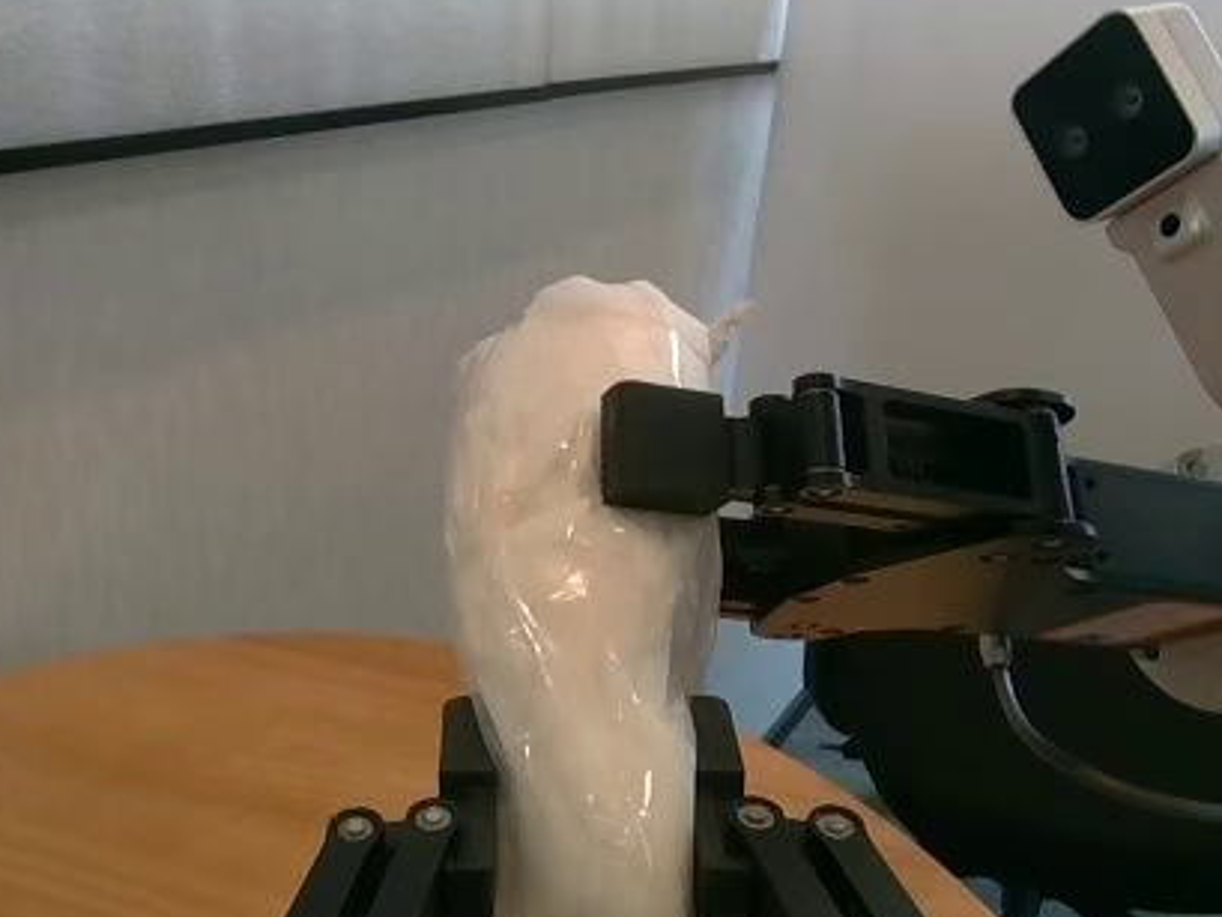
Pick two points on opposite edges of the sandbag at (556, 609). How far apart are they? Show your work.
Physical size ≈ 3.9 cm
Edges: (455, 609), (712, 609)
Apparent size = 712 - 455 = 257 px
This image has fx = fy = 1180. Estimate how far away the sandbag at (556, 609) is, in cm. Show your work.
Distance = focal length · physical size / apparent size = 1180 · 3.9 / 257 = 17.9 cm
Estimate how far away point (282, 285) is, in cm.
72.0
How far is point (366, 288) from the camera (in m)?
0.79
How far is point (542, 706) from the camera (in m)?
0.16
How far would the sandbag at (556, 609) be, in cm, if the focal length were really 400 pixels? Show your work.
Distance = focal length · physical size / apparent size = 400 · 3.9 / 257 = 6.1 cm
